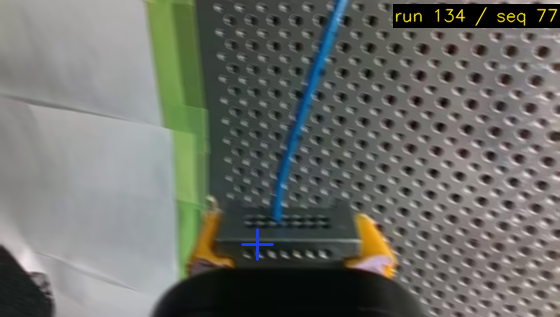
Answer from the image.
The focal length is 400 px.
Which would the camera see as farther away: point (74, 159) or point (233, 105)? Point (74, 159) is further.
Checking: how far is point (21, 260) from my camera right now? I'd estimate 0.626 m.
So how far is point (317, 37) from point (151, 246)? That's roughly 0.321 m.
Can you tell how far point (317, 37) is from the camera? About 0.327 m.
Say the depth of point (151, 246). Roughly 0.489 m from the viewpoint.
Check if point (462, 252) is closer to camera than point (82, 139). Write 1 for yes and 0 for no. 1
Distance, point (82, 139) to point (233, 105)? Just about 0.204 m.
